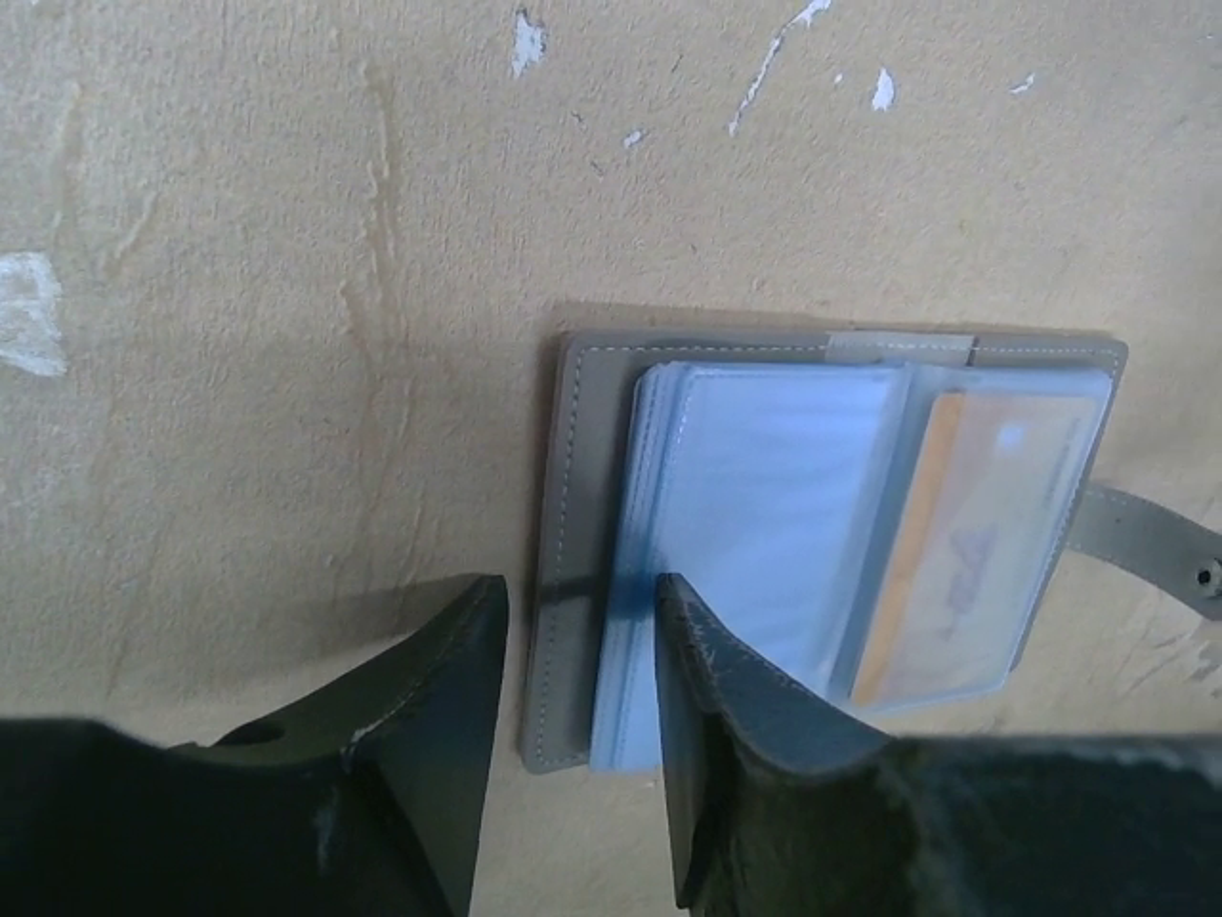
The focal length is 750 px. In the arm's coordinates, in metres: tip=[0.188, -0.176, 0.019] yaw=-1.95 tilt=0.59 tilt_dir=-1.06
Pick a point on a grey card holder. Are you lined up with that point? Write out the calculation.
Grey card holder: at (604, 363)
Going straight down, the gripper lands at: (566, 572)
Error right in the picture ≈ 0.007 m
Error up in the picture ≈ 0.044 m
Picture right, in the arm's axes = (cos(yaw), sin(yaw)) = (cos(-1.95), sin(-1.95)) = (-0.370, -0.929)
Picture up, in the arm's axes = (-sin(yaw), cos(yaw)) = (0.929, -0.370)
Move = error right × picture right + error up × picture up = 0.007 × (-0.370, -0.929) + 0.044 × (0.929, -0.370) = (0.038, -0.023) m
Goal = tip + move = (0.188, -0.176) + (0.038, -0.023) = (0.226, -0.199) m
Distance to move = √(0.038² + (-0.023)²) = 0.044 m
Lined up (within 0.02 m)? 0.044 ≥ 0.02, so no
